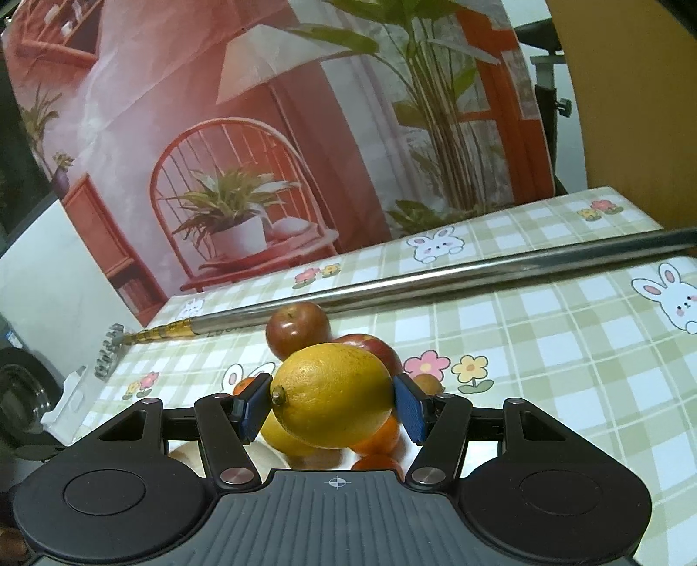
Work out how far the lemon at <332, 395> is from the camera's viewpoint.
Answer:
The depth is 126 millimetres.
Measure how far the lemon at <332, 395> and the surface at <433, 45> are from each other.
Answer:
Looks like 623 millimetres.
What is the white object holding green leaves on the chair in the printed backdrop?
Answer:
It is a plant pot with a leafy plant in it.
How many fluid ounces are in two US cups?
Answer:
16 fluid ounces
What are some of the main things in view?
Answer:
Gripper, fruit, metal pole, checked tablecloth, printed backdrop
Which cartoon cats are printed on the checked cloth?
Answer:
None; the cartoon animals are rabbits.
